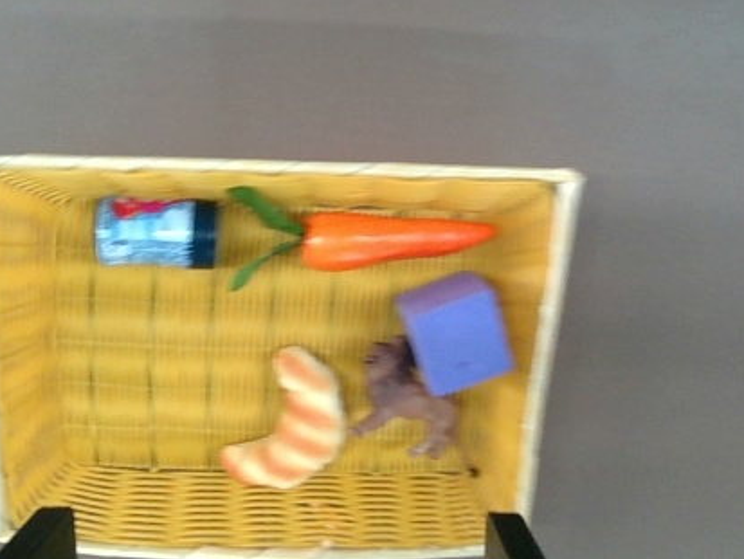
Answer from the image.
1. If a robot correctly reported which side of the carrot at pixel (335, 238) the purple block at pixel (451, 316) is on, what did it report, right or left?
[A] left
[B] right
[B] right
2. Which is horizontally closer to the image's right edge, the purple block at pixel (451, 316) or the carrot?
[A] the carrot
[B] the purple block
[B] the purple block
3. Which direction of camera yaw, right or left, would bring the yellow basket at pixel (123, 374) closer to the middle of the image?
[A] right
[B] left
[B] left
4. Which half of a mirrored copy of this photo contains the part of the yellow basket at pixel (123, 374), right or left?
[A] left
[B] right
[B] right
